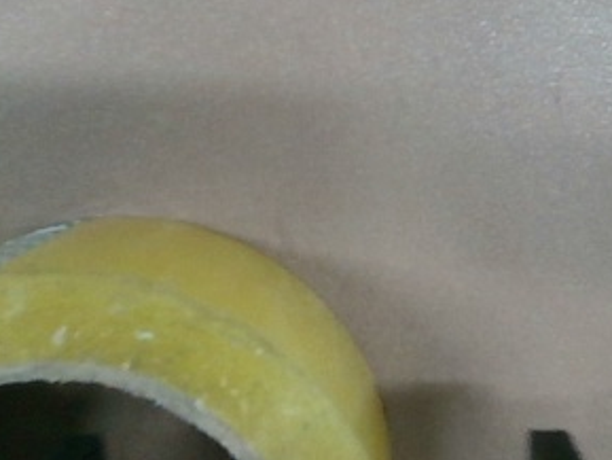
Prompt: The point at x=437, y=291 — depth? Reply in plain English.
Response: Maybe 17.1 centimetres.

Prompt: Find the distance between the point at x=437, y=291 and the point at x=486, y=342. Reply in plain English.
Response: Around 1.5 centimetres, point to point.

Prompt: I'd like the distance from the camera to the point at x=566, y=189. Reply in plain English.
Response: Roughly 16.5 centimetres from the viewpoint.

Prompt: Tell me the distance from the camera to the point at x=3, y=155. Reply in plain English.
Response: Around 17.0 centimetres.

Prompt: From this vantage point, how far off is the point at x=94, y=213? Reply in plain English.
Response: The camera is 17.1 centimetres from the point at x=94, y=213.

